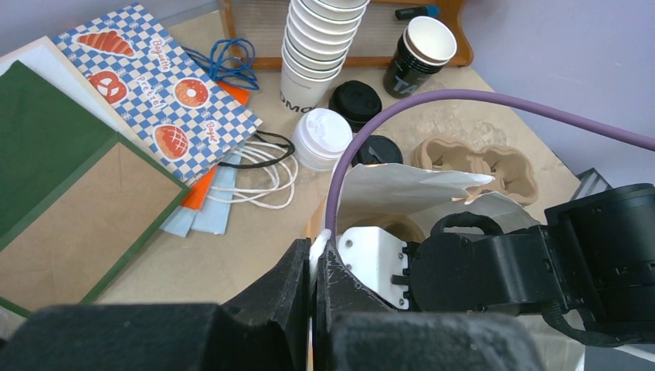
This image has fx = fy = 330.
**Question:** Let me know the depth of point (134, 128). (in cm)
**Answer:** 43.4 centimeters

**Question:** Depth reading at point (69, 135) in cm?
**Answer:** 39.6 centimeters

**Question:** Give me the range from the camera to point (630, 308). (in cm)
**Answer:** 17.3 centimeters

